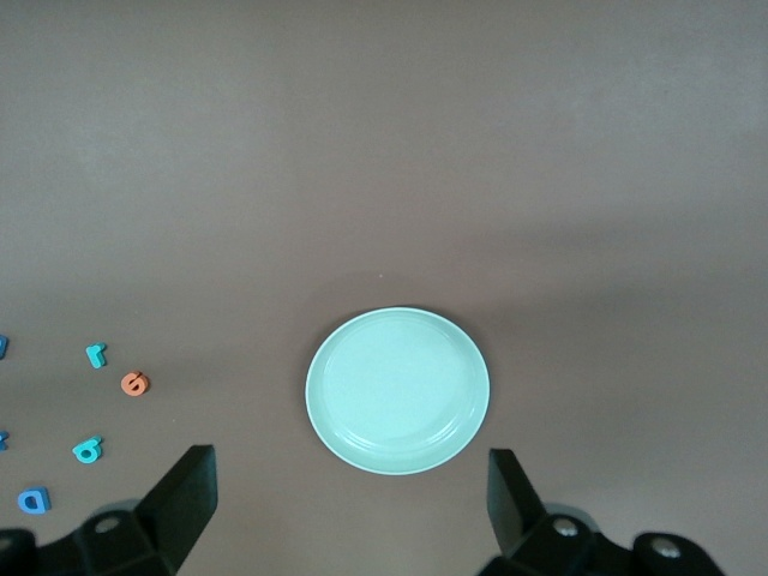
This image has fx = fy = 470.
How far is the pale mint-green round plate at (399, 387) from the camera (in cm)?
50.6
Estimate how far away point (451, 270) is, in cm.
49.1
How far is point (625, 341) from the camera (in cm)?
51.6
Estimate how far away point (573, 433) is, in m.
0.54
